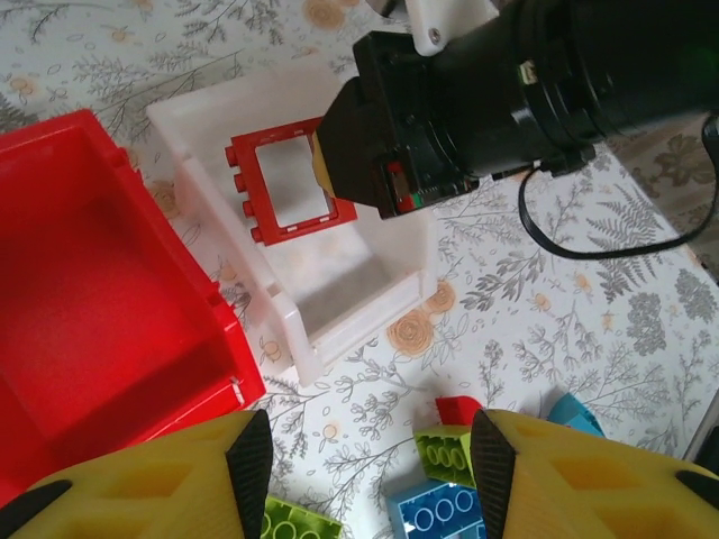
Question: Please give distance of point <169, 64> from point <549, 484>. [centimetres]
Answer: 38.0 cm

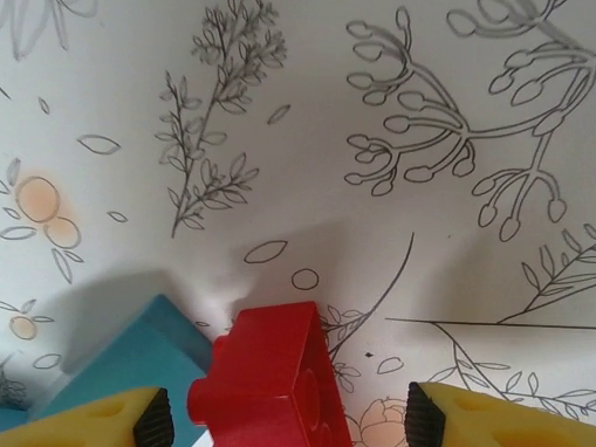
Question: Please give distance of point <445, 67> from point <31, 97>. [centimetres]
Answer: 8.9 cm

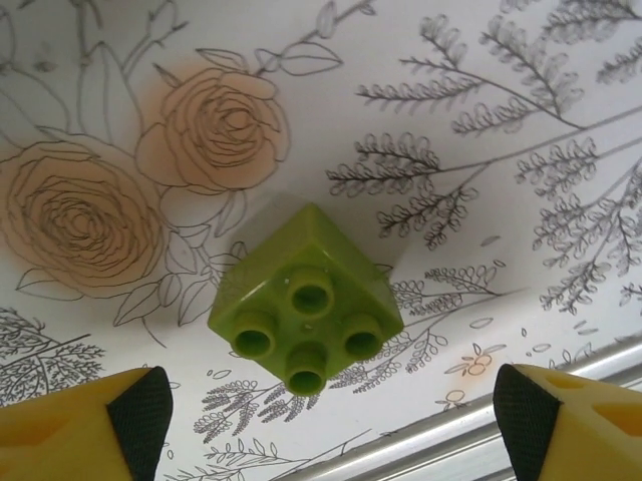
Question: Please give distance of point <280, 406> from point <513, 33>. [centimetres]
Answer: 11.8 cm

